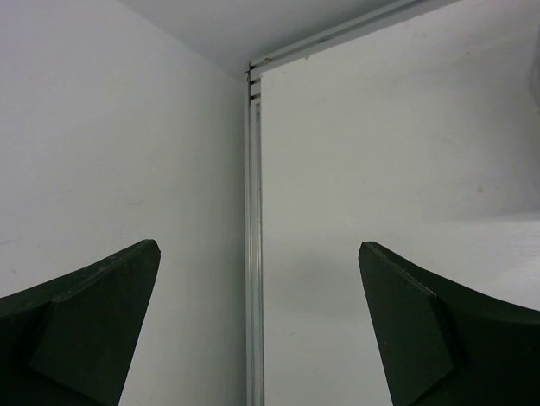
Tell me which of the point at (202, 181) and the point at (53, 271) sits nearer to the lens. Answer: Pretty sure it's the point at (53, 271).
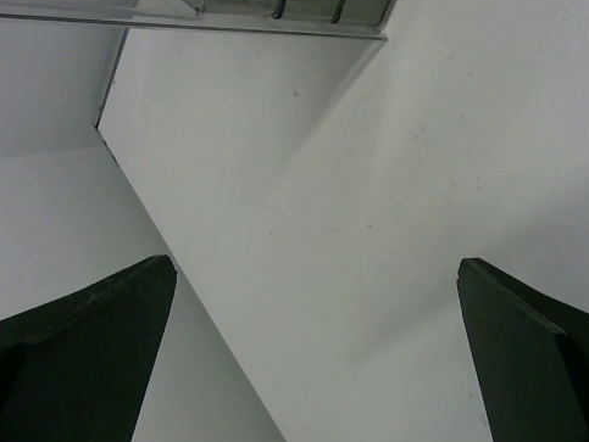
Tell me which of the point at (301, 182) and the point at (257, 18) sits nearer to the lens. Answer: Pretty sure it's the point at (257, 18).
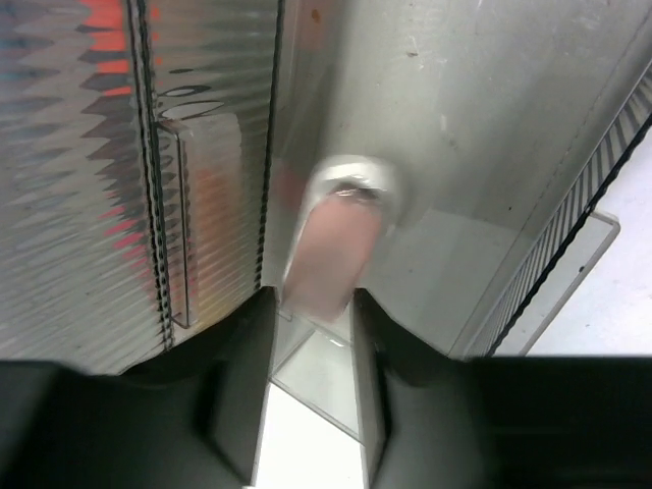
Tell me which of the point at (157, 293) and the point at (350, 87) sits nearer to the lens. Answer: Pretty sure it's the point at (157, 293).
